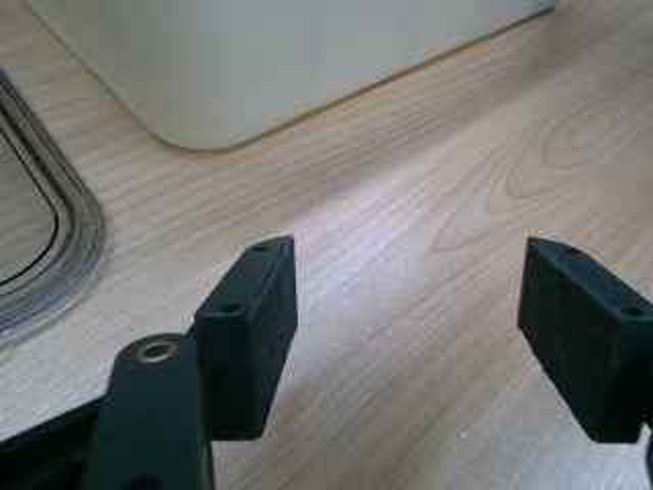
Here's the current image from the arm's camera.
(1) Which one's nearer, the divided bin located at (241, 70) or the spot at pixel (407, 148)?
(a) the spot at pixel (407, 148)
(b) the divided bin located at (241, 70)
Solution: b
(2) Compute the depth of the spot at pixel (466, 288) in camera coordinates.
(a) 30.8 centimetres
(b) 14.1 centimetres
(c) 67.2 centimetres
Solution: b
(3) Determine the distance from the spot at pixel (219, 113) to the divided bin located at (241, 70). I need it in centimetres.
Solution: 1.7 centimetres
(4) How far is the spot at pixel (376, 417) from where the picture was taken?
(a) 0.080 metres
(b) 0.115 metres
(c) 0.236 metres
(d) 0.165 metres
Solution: b
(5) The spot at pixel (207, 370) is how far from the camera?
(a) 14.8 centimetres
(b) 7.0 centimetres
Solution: b
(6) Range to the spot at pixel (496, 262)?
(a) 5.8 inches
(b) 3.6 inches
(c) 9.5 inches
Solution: a
